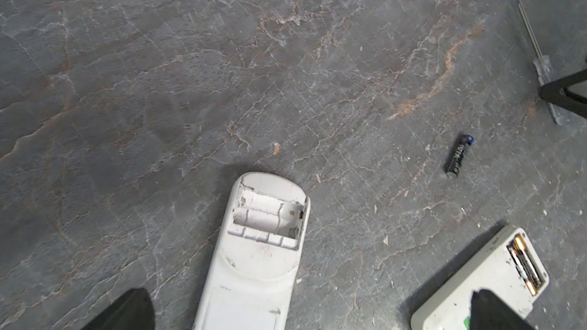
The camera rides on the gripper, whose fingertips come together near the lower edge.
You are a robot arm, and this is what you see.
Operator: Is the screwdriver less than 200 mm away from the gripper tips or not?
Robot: No
